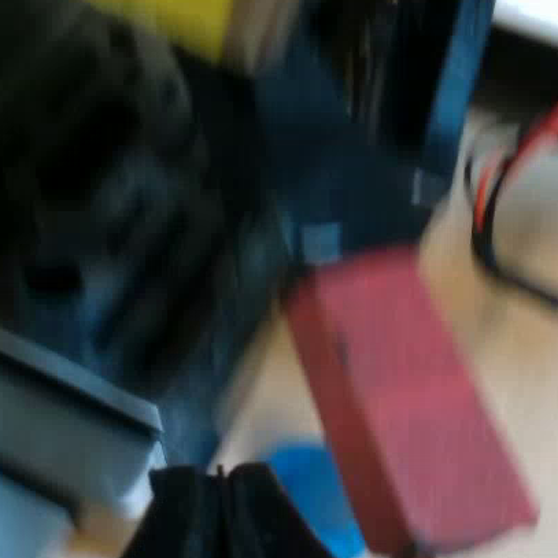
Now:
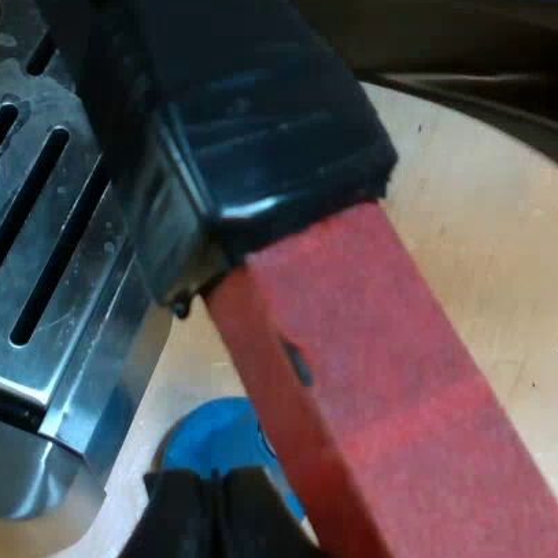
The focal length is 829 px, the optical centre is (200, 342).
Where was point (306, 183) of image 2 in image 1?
moved
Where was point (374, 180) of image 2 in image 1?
moved
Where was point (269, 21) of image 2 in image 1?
moved
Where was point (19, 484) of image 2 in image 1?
[135, 479]
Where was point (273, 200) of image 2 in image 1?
moved
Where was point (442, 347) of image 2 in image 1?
moved
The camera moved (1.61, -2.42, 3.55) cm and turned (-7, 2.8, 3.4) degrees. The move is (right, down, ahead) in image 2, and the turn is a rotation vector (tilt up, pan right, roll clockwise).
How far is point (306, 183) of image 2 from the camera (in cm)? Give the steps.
In image 1: it moved, so can't triangulate
Depth by eye ≈ 9.1 cm
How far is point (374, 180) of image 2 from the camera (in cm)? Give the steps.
In image 1: it moved, so can't triangulate
Depth by eye ≈ 9.5 cm
